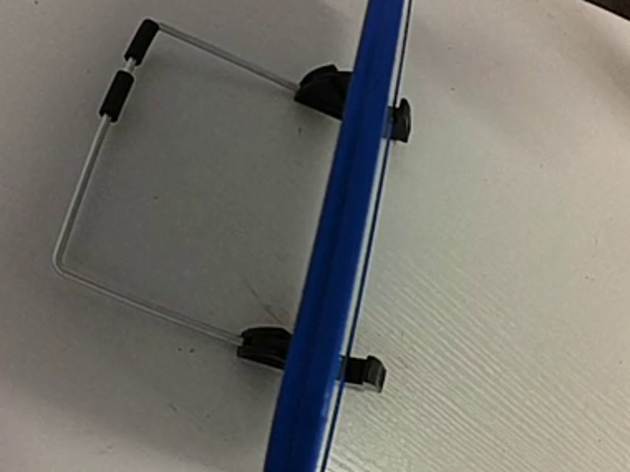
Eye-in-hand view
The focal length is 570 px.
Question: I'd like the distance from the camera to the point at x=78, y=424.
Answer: 229 millimetres

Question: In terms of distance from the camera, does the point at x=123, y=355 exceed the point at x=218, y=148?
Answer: no

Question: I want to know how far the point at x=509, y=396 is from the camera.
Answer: 324 millimetres

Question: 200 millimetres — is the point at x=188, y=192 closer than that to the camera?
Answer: no

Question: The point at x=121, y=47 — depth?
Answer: 301 millimetres

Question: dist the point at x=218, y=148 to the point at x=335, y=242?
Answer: 245 millimetres

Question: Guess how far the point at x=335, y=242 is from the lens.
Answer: 70 millimetres

